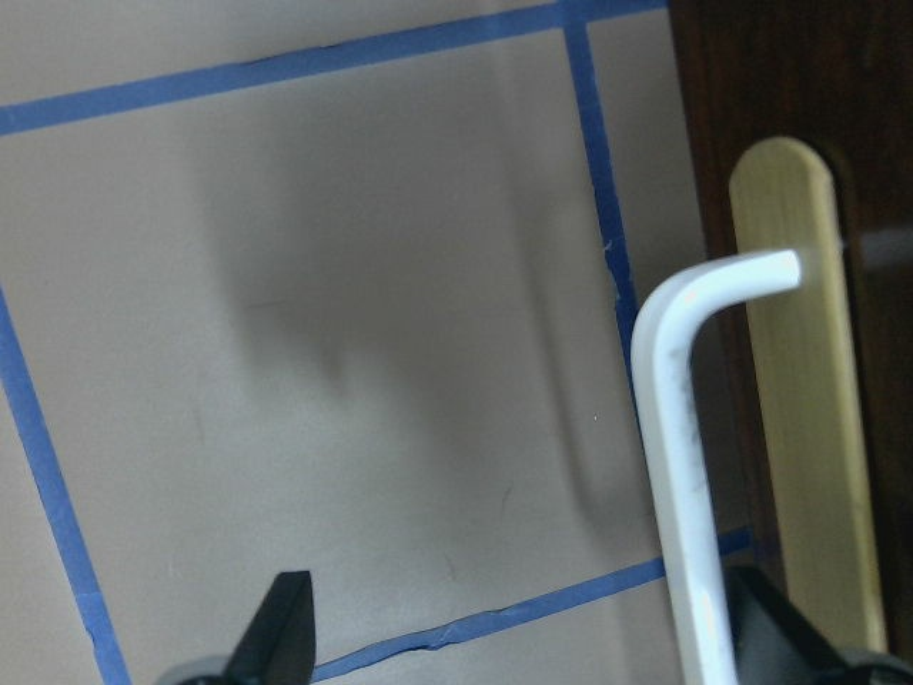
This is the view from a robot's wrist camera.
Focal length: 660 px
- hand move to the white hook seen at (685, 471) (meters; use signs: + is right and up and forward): [0.042, 0.027, 0.004]
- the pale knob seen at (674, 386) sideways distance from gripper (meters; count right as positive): 0.038
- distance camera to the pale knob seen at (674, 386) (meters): 0.158
